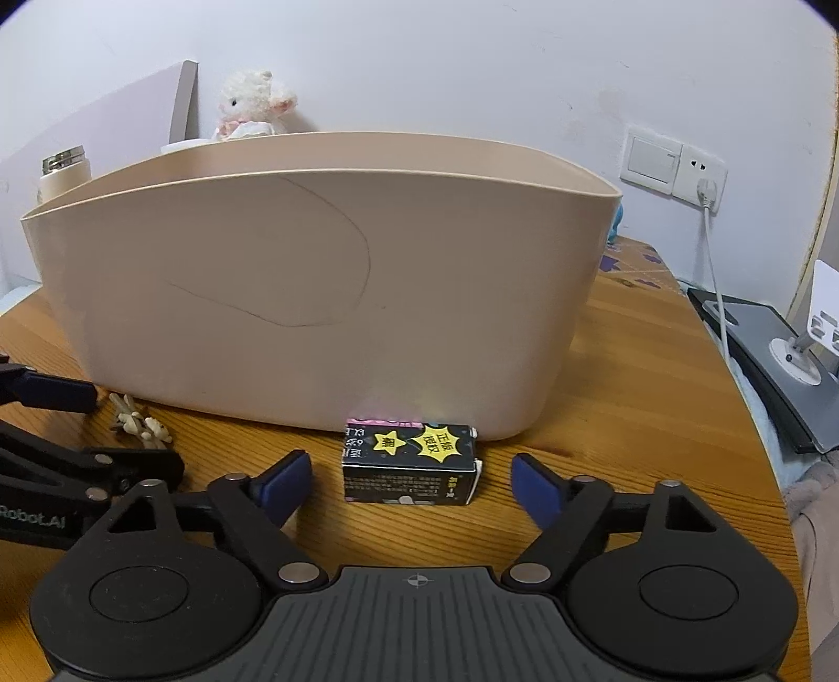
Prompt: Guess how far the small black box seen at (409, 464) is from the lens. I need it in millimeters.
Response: I'd estimate 139 mm.

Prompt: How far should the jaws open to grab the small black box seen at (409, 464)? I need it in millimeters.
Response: Around 33 mm across.

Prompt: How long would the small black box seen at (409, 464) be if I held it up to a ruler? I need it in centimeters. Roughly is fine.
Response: That's around 5 cm.

